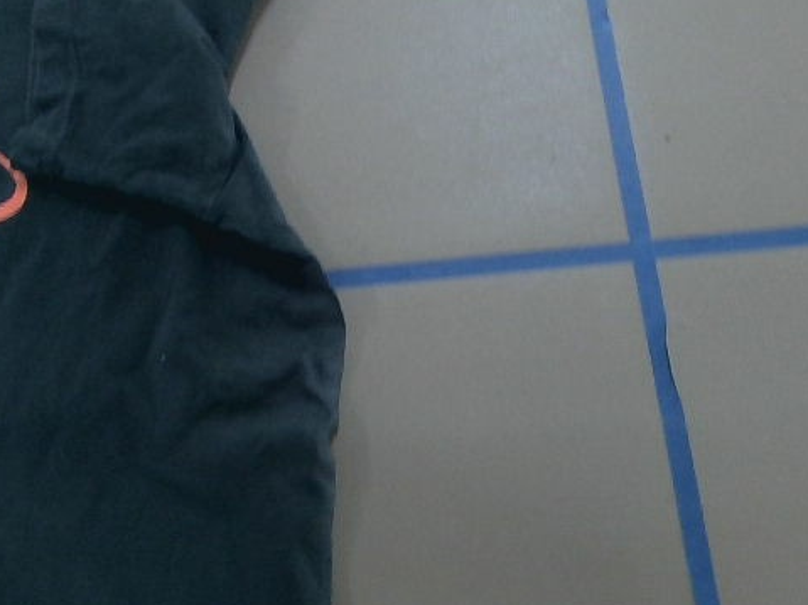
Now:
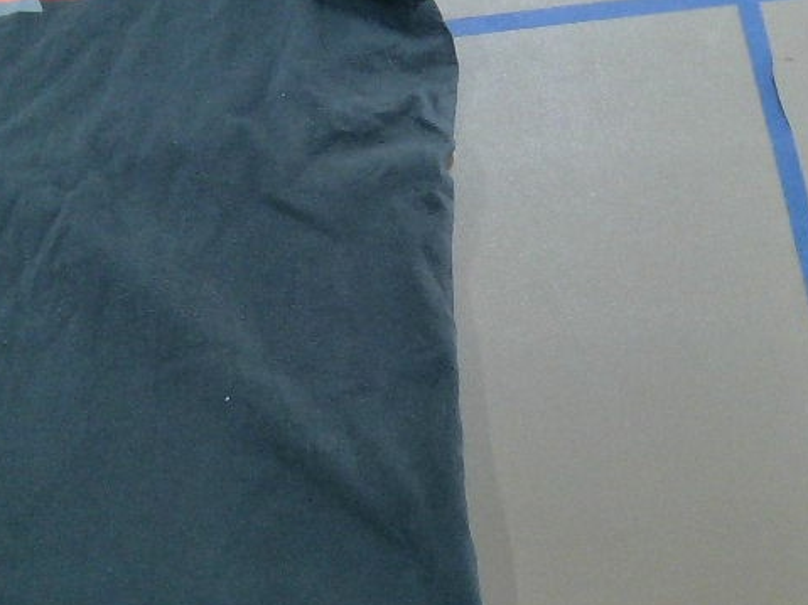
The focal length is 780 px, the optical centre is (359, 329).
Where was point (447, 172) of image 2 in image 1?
[329, 448]
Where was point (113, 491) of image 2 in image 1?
out of view
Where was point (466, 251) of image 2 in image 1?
[346, 534]
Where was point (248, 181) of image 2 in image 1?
[126, 449]
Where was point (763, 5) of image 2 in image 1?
[658, 264]
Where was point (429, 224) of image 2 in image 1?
[307, 509]
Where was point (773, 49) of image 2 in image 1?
[665, 314]
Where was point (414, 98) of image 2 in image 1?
[298, 364]
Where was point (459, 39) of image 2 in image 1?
[349, 290]
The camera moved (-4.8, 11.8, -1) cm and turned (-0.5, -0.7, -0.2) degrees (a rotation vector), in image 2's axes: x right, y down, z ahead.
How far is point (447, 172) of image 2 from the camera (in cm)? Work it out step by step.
In image 1: (329, 448)
Lens distortion: small
With the camera's turn undone = (329, 448) rotated by (0.5, 0.7, 0.2) degrees = (338, 441)
Parallax in y = 441 - 172 = 269 px
Pixels from centre = 441 - 329 = 112 px
Depth = (focal length * move down - pixels from centre * move ahead) / parallax = (780 * 11.8 - 112 * (-1)) / 269 = (9204 - (-112)) / 269 = 9316 / 269 = 34.6 cm
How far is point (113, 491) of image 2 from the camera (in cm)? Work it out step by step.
In image 1: out of view, so can't triangulate
Estimated depth: about 32.0 cm
